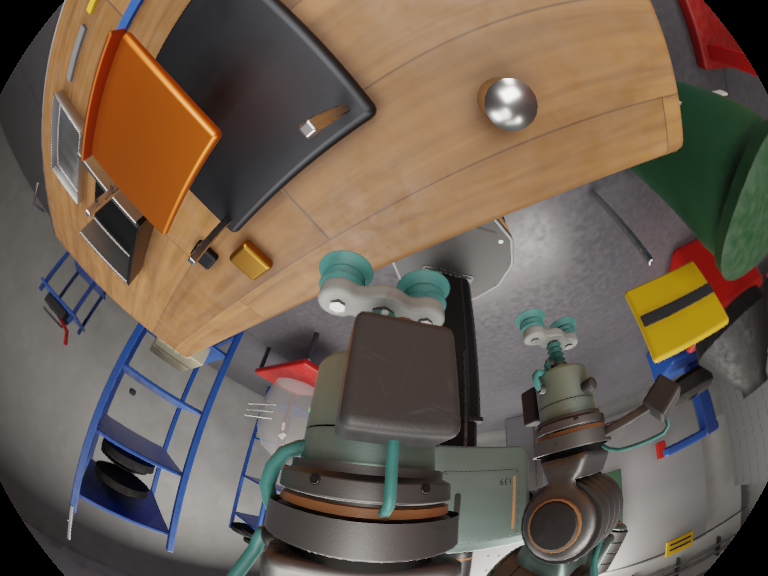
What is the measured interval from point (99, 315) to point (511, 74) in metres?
5.023

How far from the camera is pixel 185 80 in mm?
168

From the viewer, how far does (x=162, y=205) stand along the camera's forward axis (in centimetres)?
16.9

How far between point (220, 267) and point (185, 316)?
367 mm

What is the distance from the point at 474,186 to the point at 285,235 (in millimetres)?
270

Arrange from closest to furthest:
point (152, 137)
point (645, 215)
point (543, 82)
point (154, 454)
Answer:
point (152, 137)
point (543, 82)
point (645, 215)
point (154, 454)

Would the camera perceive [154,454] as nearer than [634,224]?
No

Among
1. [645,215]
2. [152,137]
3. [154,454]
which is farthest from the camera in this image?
[154,454]

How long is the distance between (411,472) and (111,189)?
445 millimetres

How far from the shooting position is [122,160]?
0.427 feet

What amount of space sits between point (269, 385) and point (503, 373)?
3.451 meters

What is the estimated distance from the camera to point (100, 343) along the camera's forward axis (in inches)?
84.70

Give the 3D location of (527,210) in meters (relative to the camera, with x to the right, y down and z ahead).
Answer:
(0.719, -0.388, 1.123)

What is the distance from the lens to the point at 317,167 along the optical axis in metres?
0.279

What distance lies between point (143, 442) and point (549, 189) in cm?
327.2

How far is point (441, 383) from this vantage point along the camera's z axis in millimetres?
66

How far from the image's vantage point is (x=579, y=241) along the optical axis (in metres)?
1.177

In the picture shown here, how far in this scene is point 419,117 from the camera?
224mm

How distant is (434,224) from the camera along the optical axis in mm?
320

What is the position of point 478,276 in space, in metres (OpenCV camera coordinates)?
(0.442, -0.054, 1.158)

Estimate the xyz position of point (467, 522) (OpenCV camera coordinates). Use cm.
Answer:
(17.5, 49.2, 36.6)

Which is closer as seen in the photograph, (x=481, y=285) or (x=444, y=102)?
(x=444, y=102)

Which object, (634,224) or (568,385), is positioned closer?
(568,385)
